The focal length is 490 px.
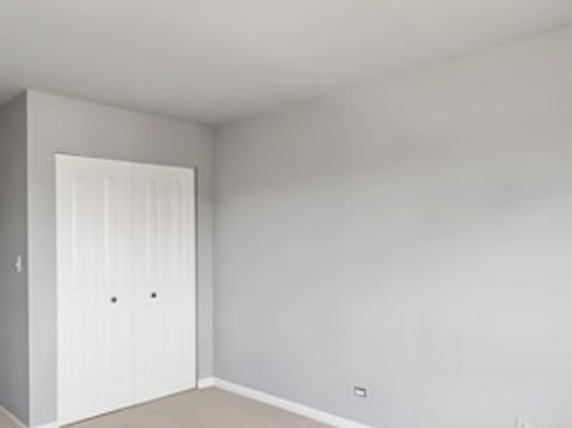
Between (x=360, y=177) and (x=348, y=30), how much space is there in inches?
45.0

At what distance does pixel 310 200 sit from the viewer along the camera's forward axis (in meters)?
3.89

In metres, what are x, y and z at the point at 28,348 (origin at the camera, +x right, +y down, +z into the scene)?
(-1.86, 1.00, 3.64)

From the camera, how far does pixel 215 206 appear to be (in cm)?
482

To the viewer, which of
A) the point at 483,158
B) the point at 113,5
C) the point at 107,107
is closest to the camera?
the point at 113,5

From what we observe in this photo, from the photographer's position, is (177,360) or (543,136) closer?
(543,136)

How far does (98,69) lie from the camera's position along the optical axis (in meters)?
3.32

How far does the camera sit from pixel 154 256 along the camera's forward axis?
4.39m

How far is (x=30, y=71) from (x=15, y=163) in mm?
861

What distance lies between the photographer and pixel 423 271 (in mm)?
3130

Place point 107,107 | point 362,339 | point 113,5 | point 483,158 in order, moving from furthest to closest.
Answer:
point 107,107
point 362,339
point 483,158
point 113,5

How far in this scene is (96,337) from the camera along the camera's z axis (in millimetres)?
4000

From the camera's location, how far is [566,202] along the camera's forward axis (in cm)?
252

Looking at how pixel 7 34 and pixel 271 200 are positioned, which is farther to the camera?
pixel 271 200

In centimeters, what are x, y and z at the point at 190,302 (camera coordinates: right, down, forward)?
(-88, 85, 463)

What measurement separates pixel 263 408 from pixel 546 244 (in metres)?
2.62

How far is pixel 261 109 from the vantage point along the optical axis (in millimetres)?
4283

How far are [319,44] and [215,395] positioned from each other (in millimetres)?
3152

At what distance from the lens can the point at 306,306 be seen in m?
3.88

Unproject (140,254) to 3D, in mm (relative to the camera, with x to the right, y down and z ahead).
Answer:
(-1235, 372, 4308)

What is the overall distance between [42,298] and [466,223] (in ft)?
10.1

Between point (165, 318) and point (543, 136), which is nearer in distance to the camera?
point (543, 136)

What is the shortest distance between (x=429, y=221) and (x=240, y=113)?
2.07 metres
